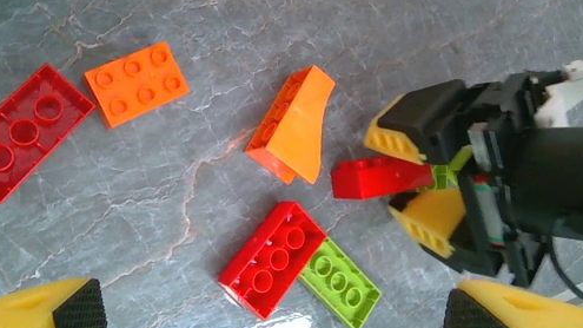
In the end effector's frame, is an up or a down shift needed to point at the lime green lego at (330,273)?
Down.
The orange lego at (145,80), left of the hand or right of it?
Left.
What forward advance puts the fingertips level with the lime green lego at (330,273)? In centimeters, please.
16.3 cm.
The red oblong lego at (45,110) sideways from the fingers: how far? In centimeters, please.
Left by 11.3 cm.
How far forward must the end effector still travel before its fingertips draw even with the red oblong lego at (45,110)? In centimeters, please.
13.8 cm.
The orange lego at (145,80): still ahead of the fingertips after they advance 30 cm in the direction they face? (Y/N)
N.
